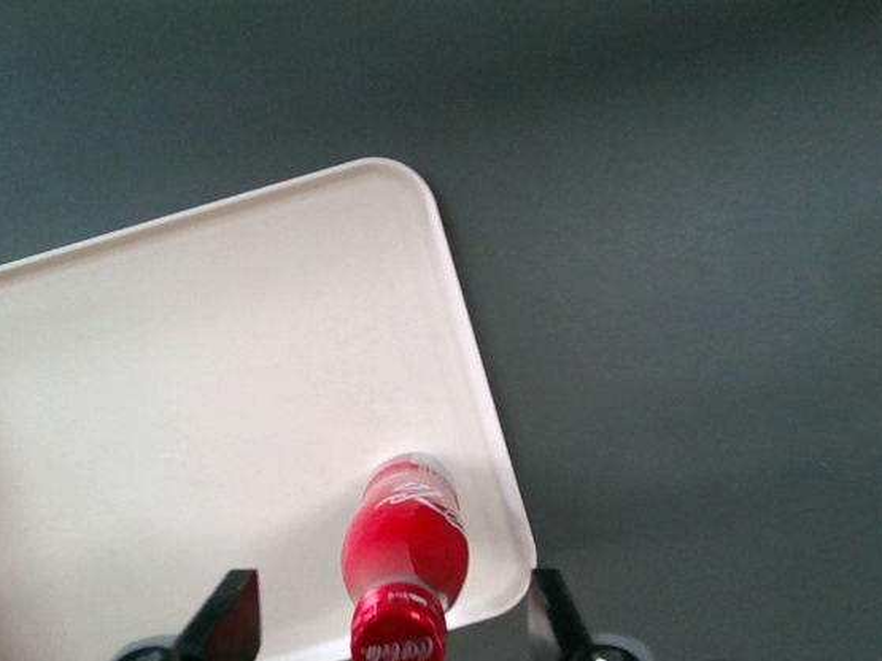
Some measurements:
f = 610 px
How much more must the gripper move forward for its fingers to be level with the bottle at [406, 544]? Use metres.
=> Still 0.055 m.
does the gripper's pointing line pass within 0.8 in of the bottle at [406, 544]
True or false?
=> True.
